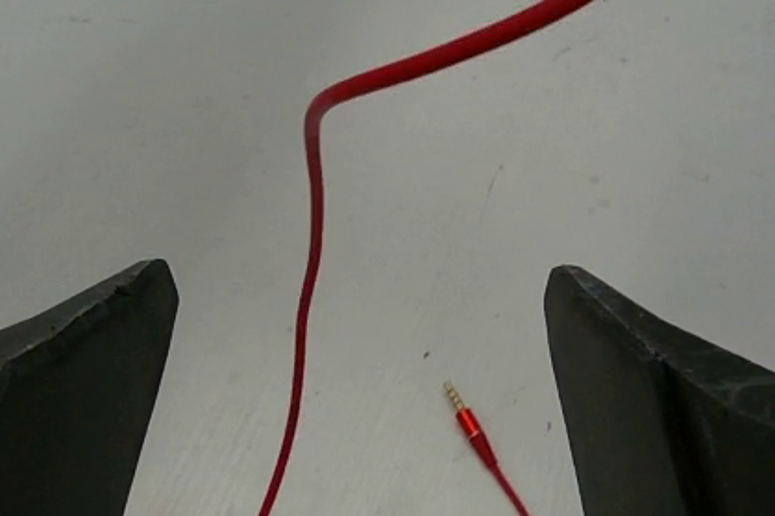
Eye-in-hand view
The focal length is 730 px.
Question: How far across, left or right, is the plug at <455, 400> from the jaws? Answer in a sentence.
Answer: Seen from the wrist camera, the plug at <455, 400> is offset from the fingertips by 35 millimeters right.

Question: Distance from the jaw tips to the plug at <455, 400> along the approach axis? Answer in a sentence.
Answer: The forward offset of the plug at <455, 400> from the gripper's fingertips along the tool axis is 44 millimeters.

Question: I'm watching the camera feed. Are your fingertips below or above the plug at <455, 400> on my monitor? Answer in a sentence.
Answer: In the photo, the fingertips are above the plug at <455, 400>.

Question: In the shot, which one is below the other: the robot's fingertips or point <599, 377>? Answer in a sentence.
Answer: In the shot, point <599, 377> is below the robot's fingertips.

